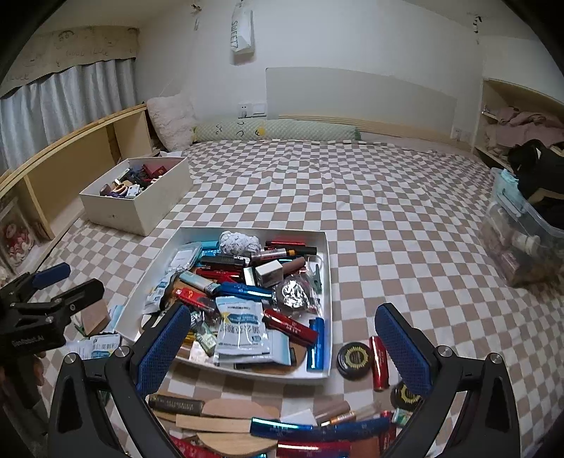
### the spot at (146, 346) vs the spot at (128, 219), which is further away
The spot at (128, 219).

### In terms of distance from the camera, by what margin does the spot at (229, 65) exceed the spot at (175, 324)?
79.4 centimeters.

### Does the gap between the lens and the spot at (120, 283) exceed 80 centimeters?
No.

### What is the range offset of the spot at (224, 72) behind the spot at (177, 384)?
68.2 centimeters.

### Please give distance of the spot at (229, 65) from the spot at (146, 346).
133.4 centimeters.

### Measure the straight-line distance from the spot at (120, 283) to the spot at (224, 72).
117.6 centimeters.

